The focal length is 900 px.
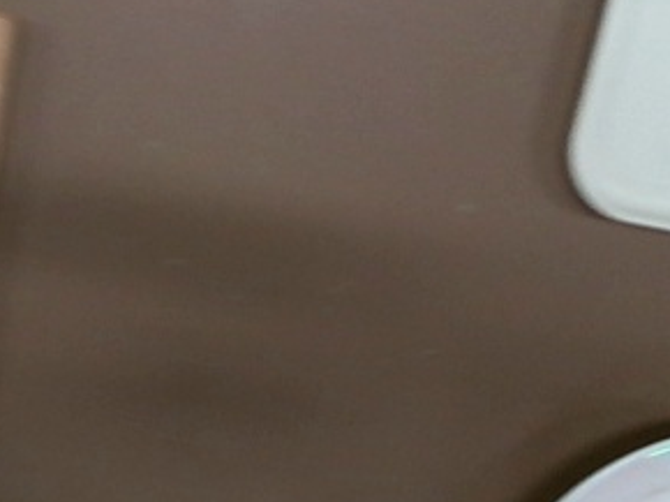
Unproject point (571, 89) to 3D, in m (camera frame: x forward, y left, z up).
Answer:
(0.417, -0.105, 0.073)

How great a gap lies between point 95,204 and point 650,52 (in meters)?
0.257

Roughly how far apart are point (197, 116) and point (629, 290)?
0.219m

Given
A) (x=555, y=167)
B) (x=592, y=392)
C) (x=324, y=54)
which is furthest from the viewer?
(x=592, y=392)

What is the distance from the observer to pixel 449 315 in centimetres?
43.3

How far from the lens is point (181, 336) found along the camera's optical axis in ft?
1.363

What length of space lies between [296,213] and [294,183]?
1.4 cm

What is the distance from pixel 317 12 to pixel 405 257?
0.119 meters

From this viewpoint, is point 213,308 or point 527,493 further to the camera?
point 527,493

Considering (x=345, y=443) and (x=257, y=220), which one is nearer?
(x=257, y=220)

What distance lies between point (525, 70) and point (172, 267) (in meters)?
0.182

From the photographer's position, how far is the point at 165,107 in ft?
1.279

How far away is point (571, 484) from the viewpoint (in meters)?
0.463

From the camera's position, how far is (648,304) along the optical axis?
0.447 m

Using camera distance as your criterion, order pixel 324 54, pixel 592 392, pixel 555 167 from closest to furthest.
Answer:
pixel 324 54 → pixel 555 167 → pixel 592 392

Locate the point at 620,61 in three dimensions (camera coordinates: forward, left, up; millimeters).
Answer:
(413, -125, 85)

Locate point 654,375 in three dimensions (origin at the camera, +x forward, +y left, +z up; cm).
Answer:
(45.6, -15.1, -5.9)

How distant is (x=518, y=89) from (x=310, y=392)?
169mm

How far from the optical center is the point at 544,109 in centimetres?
41.7

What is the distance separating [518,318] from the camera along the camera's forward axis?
0.439m

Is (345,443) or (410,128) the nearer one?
(410,128)

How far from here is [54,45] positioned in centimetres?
37.6

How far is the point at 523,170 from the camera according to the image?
422mm
